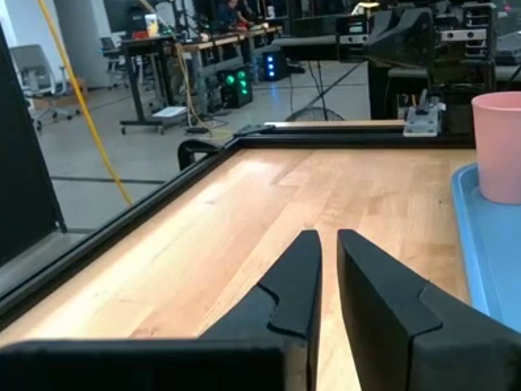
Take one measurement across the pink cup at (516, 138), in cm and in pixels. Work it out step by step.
Actual span: about 12.3 cm
Edge pixels: (516, 92), (516, 203)
Span in the image = 203 - 92 = 111 px
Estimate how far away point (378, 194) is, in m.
0.530
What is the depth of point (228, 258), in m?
0.423
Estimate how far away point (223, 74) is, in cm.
513.2
